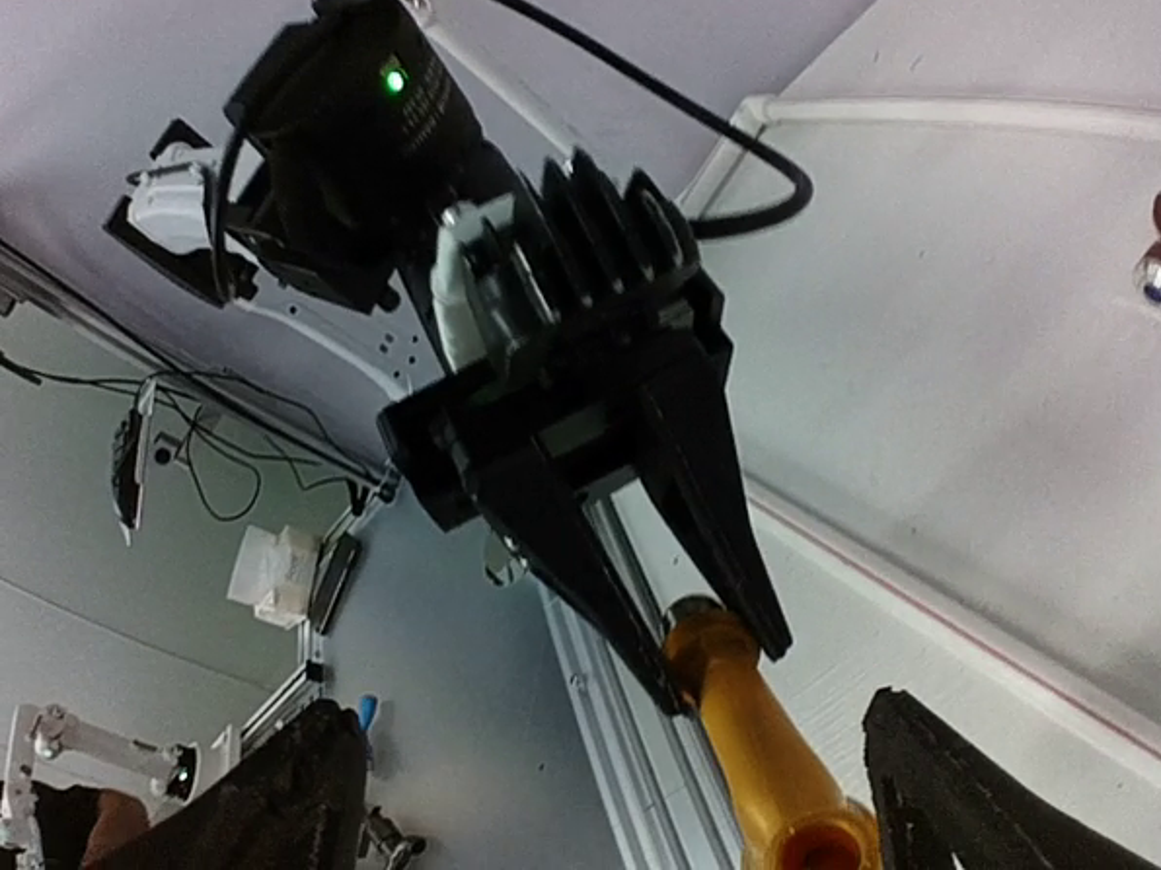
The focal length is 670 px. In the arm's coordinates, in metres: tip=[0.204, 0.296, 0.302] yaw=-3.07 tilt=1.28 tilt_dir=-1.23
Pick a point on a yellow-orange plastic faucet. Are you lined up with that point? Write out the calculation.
Yellow-orange plastic faucet: pixel (799, 822)
Going straight down, the gripper lands at: (771, 768)
Offset right in the picture ≈ 0.010 m
Offset up in the picture ≈ -0.013 m
Picture right, in the arm's axes = (cos(yaw), sin(yaw)) = (cos(-3.07), sin(-3.07)) = (-0.997, -0.072)
Picture up, in the arm's axes = (-sin(yaw), cos(yaw)) = (0.072, -0.997)
Move = offset right × picture right + offset up × picture up = 0.010 × (-0.997, -0.072) + (-0.013) × (0.072, -0.997) = (-0.011, 0.012) m
Target = tip + move = (0.204, 0.296) + (-0.011, 0.012) = (0.193, 0.308) m
Distance to move = √((-0.011)² + 0.012²) = 0.016 m
Lined up (within 0.02 m)? 0.016 < 0.02, so yes
